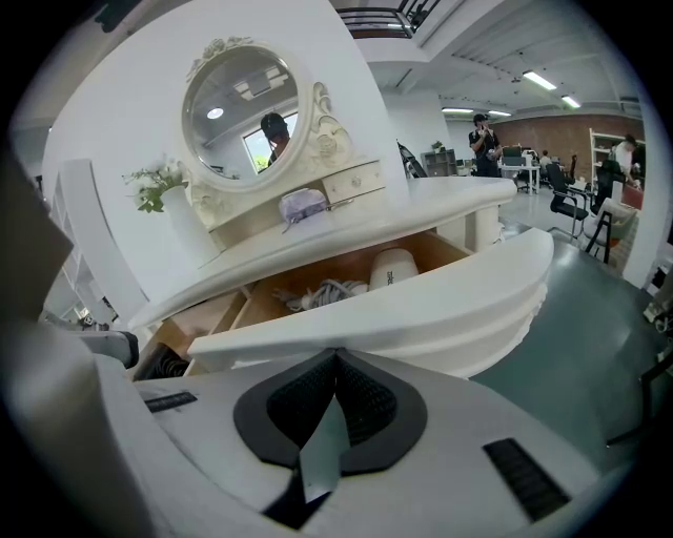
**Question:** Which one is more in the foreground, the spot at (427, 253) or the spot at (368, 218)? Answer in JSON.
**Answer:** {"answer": "spot at (368, 218)"}

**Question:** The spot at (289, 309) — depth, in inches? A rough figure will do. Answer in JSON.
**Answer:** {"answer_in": 11}

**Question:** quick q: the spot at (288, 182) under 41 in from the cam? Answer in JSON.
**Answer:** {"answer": true}

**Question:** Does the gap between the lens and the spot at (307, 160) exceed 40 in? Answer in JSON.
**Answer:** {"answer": false}

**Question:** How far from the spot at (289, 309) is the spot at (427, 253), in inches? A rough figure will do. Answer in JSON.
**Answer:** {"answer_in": 10}

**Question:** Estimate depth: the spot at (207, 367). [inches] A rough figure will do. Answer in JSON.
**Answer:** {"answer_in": 5}

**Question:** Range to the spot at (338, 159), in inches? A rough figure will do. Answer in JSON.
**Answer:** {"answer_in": 18}

